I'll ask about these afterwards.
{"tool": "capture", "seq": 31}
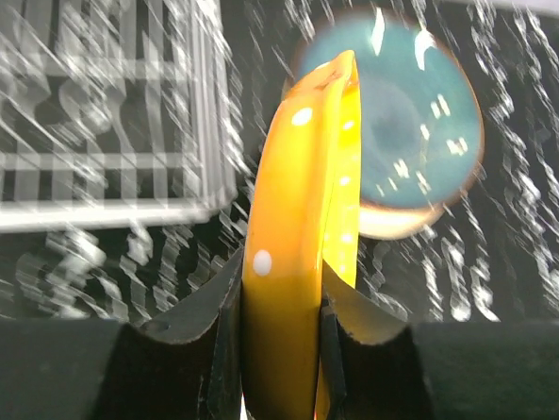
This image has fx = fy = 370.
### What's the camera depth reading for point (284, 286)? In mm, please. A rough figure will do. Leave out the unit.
98

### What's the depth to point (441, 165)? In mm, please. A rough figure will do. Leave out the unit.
379

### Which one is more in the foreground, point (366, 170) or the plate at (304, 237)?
plate at (304, 237)

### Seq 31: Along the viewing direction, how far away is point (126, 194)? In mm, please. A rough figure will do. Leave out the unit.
391

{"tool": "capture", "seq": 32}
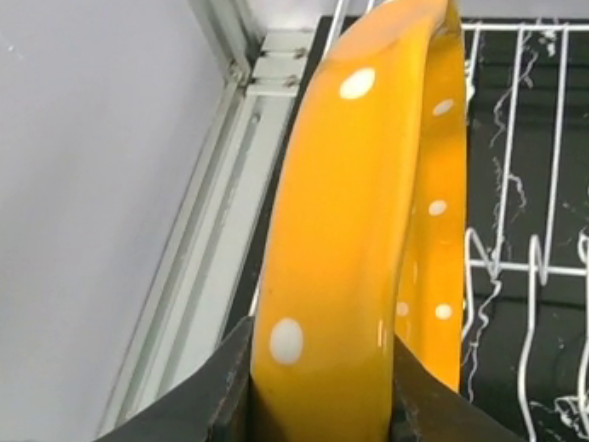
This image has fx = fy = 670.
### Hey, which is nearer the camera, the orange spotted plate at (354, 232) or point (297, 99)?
orange spotted plate at (354, 232)

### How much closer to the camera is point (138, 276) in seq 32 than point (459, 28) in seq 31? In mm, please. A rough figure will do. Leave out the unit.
131

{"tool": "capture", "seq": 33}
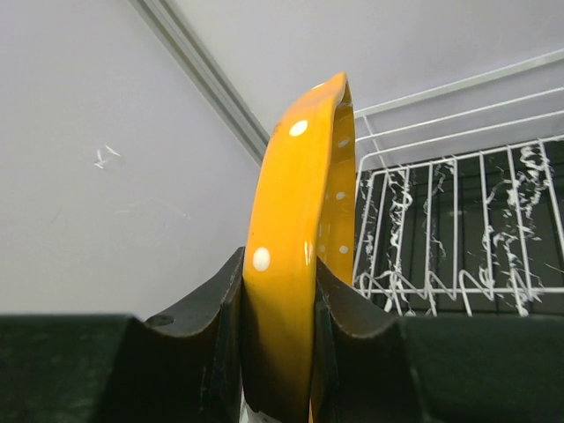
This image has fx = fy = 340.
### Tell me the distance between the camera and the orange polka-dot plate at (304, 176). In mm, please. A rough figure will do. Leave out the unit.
104

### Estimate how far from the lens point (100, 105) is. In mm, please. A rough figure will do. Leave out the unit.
345

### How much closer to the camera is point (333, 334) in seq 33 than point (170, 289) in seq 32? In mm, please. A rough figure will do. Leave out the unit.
422

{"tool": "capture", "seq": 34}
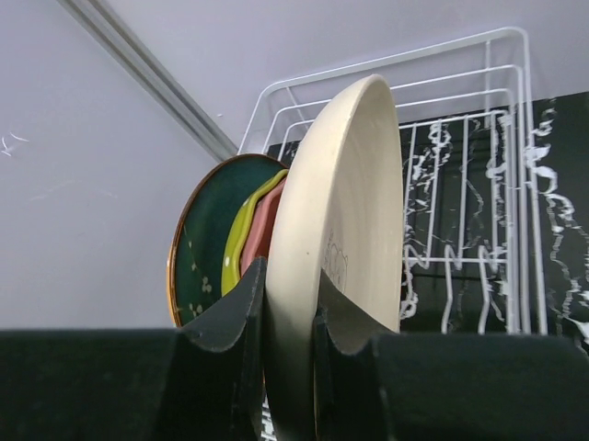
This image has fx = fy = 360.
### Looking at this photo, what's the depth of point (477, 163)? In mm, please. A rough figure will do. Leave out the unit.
420

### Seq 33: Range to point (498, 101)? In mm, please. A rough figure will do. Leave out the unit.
389

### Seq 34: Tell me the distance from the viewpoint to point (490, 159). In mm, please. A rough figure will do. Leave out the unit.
415

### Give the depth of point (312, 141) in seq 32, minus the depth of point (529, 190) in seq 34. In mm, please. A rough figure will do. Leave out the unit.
-267

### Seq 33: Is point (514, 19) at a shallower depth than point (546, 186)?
Yes

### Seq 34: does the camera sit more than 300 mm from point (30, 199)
Yes

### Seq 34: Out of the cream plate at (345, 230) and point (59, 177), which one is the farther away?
point (59, 177)

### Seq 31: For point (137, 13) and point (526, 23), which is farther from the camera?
point (526, 23)

